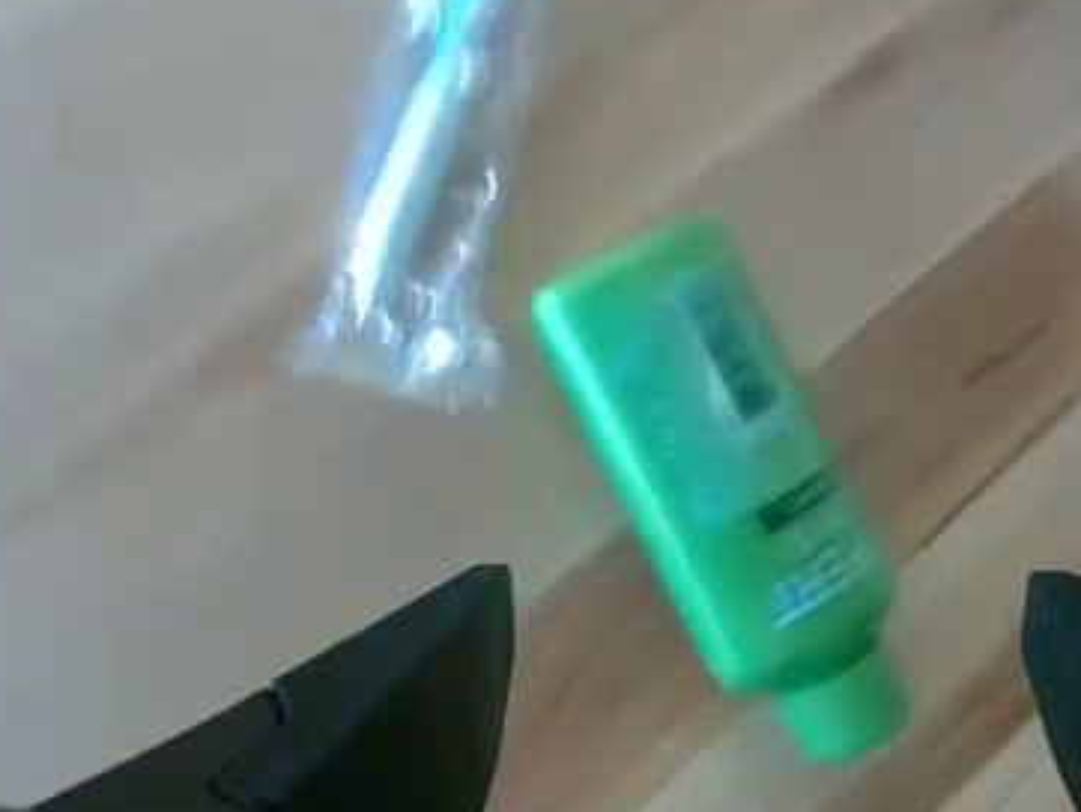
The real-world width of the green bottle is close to 4 cm.
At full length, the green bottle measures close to 10 cm.
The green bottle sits 17 cm from the camera.
